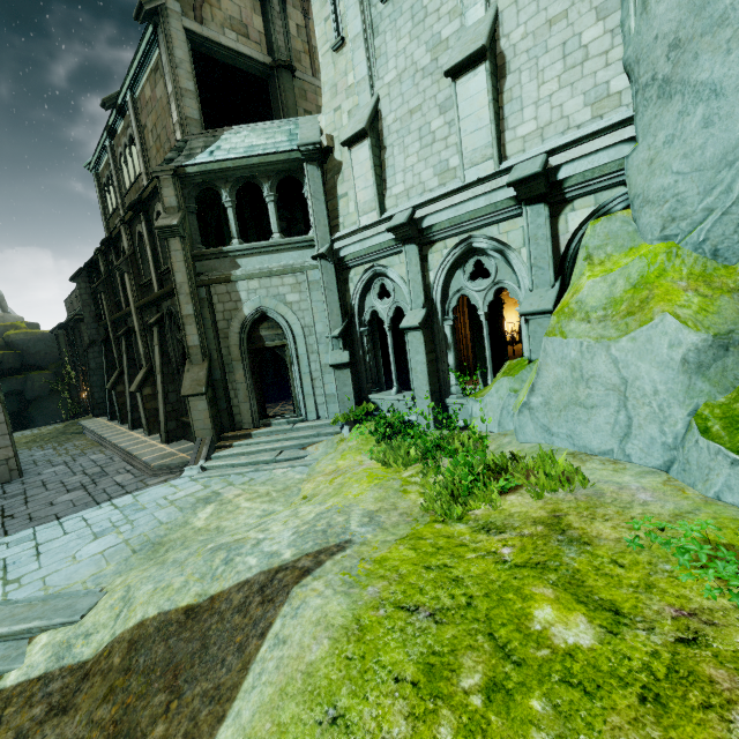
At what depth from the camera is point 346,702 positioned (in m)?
2.96

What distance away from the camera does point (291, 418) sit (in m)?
12.6

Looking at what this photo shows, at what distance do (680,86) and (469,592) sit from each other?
23.4 feet

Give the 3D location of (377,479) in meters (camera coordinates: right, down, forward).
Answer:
(0.14, 2.11, 7.07)

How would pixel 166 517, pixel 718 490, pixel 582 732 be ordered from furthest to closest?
pixel 166 517 → pixel 718 490 → pixel 582 732

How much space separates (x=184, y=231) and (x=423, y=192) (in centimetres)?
759

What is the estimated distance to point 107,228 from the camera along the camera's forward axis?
21547 mm

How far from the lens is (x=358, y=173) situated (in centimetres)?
1038

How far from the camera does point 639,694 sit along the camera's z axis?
2.44 meters

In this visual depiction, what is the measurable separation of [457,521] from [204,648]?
332cm

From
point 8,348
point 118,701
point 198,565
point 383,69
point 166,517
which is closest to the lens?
point 118,701

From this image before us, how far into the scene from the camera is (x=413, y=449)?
8156 millimetres

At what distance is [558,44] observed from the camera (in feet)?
22.9

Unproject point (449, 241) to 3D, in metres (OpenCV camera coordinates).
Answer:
(1.99, -3.17, 9.17)

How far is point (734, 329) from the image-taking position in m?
4.64

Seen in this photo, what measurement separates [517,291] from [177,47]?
553 inches

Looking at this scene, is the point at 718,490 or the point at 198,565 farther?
the point at 198,565

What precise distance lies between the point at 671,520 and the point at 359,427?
25.8 feet

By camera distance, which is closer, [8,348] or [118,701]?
[118,701]

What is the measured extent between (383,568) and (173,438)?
12.3 metres

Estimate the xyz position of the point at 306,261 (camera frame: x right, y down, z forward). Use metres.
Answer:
(-2.07, -3.56, 12.17)

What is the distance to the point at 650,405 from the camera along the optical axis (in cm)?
509

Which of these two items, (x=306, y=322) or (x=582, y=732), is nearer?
(x=582, y=732)
